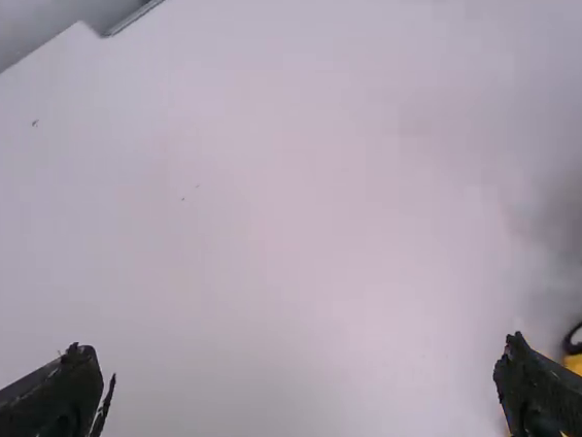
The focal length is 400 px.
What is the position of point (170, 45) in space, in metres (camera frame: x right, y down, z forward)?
(-0.090, -0.129, 0.300)

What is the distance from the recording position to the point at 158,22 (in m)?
0.308

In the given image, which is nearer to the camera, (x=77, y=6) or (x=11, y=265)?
(x=11, y=265)

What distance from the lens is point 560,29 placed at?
31.6cm

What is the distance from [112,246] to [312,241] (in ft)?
0.400

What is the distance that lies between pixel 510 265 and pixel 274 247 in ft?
0.483

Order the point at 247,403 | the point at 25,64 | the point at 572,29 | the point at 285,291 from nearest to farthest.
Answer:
the point at 247,403 → the point at 285,291 → the point at 25,64 → the point at 572,29

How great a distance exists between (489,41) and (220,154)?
0.740 feet

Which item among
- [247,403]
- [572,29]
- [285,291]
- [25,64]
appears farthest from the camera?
[572,29]

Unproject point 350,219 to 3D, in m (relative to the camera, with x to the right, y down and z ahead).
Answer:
(0.038, 0.000, 0.255)

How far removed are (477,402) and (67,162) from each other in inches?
11.41

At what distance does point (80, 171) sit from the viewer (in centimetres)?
26.1

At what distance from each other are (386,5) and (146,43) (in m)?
0.189

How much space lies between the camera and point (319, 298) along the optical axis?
0.237 meters

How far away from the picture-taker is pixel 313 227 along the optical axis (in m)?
0.253

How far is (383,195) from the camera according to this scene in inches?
10.32

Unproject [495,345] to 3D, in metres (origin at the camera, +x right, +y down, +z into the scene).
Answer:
(0.119, 0.074, 0.231)

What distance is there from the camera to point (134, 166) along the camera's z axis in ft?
0.866

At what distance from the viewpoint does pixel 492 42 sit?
12.19 inches

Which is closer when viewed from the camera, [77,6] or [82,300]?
[82,300]

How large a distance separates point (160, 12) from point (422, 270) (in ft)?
0.892

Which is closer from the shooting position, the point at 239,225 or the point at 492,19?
the point at 239,225

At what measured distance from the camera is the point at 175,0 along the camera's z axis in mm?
316
